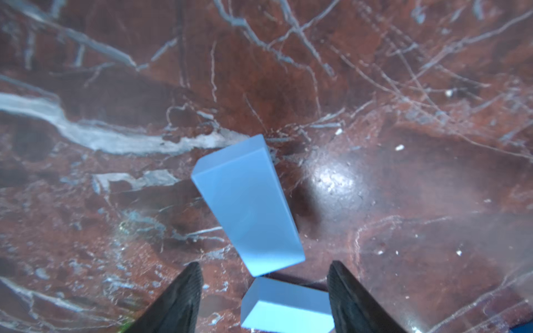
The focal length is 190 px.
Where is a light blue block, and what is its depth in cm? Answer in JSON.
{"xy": [234, 177], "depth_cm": 6.8}
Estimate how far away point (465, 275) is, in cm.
13.5
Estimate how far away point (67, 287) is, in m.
0.112
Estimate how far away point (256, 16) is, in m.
0.060
